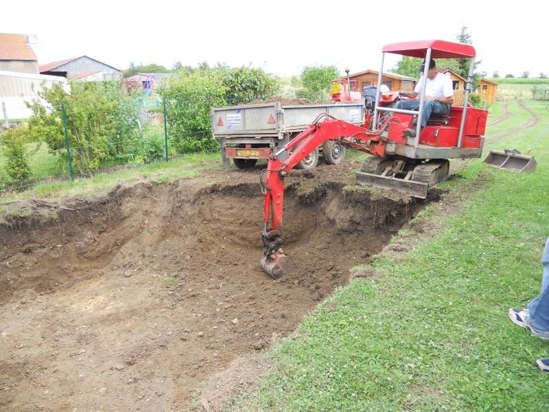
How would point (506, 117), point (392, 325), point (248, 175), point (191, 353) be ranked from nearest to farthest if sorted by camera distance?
point (392, 325)
point (191, 353)
point (248, 175)
point (506, 117)

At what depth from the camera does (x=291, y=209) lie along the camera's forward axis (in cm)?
784

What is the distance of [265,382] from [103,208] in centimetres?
593

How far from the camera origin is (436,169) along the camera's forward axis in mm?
7066

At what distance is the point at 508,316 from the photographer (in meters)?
3.71

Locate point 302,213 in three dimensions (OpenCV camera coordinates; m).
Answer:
(0.54, 0.15, 7.77)

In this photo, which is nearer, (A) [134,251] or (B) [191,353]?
(B) [191,353]

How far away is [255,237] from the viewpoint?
770 centimetres

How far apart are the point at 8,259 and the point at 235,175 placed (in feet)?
14.8

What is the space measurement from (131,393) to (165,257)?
3467mm

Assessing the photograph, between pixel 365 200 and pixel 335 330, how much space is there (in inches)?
145

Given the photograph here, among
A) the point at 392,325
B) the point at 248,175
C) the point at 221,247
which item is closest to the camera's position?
the point at 392,325

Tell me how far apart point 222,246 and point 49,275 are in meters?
2.99

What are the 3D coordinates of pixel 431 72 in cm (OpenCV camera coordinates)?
(263, -224, 671)

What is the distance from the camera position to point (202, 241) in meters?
7.54

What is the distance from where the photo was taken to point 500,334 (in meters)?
3.46

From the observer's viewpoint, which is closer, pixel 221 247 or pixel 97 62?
pixel 221 247

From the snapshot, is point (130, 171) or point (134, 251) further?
point (130, 171)

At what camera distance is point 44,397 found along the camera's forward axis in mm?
4133

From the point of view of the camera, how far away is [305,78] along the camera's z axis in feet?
78.9

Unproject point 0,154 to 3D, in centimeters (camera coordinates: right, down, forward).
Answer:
(-589, -111, 860)

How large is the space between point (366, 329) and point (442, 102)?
4.73m

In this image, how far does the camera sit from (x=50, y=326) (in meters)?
5.49
